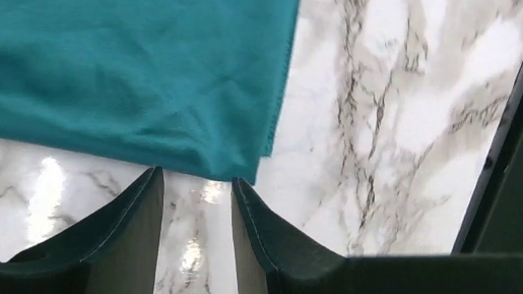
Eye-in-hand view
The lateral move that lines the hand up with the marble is eleven centimetres to the right.
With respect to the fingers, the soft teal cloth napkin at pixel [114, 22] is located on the left.
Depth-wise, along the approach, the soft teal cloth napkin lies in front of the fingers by seven centimetres.
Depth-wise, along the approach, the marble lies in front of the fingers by ten centimetres.
